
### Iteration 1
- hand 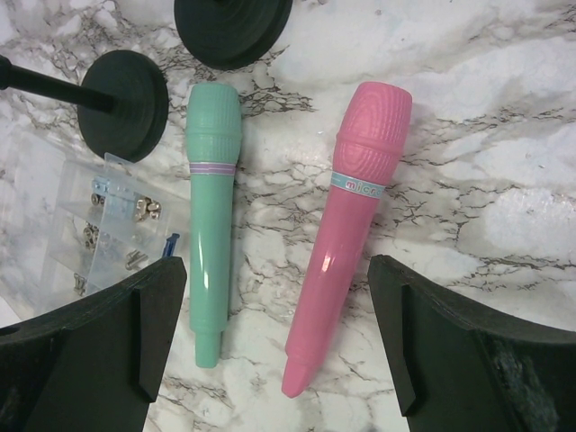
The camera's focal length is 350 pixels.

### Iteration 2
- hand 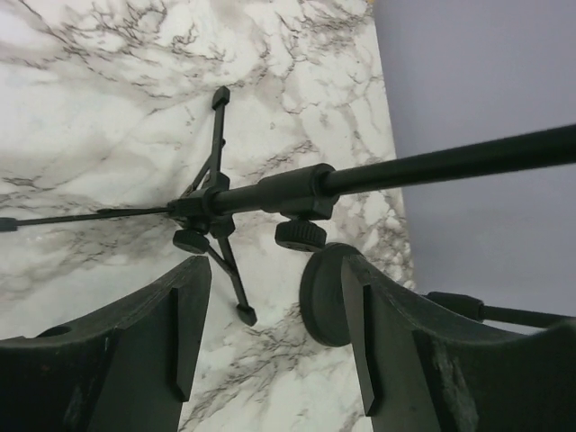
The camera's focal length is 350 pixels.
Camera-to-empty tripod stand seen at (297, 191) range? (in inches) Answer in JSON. {"answer_in": 5.7}
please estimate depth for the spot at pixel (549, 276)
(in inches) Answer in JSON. {"answer_in": 16.9}
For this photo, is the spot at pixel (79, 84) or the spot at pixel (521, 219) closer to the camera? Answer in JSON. {"answer": "spot at pixel (79, 84)"}
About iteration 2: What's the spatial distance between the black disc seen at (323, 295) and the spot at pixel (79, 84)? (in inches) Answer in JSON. {"answer_in": 10.6}
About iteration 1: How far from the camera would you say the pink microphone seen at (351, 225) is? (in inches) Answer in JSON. {"answer_in": 9.1}
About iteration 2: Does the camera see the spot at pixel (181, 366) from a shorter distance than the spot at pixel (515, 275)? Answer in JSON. {"answer": true}
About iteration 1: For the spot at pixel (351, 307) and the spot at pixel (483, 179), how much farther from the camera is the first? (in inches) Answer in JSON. {"answer_in": 1.5}
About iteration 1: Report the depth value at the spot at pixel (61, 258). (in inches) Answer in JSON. {"answer_in": 15.3}
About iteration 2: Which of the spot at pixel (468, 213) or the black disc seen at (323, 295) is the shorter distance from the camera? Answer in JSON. {"answer": "black disc seen at (323, 295)"}
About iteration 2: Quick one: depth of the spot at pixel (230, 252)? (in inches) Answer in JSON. {"answer_in": 10.0}
